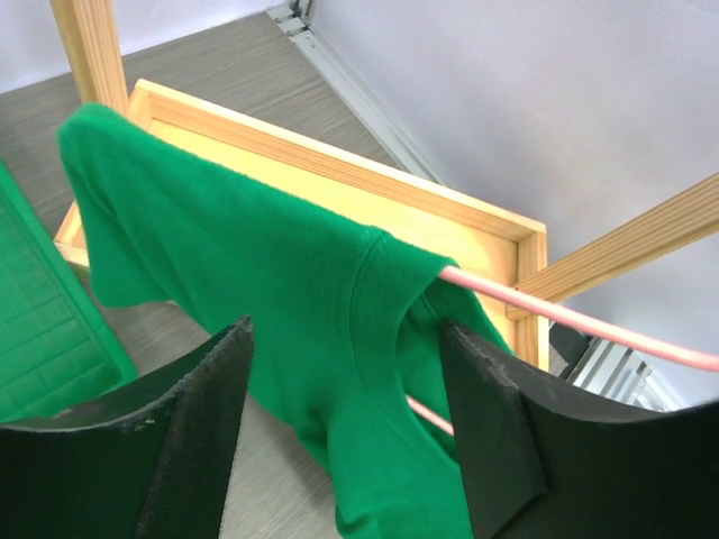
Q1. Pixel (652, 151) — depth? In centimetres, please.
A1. Approximately 49.8 cm.

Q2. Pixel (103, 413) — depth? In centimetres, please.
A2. Approximately 7.1 cm.

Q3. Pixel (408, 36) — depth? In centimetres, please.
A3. Approximately 64.2 cm.

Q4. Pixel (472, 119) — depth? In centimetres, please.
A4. Approximately 64.3 cm.

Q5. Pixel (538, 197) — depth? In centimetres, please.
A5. Approximately 63.7 cm.

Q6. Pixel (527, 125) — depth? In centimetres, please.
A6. Approximately 58.9 cm.

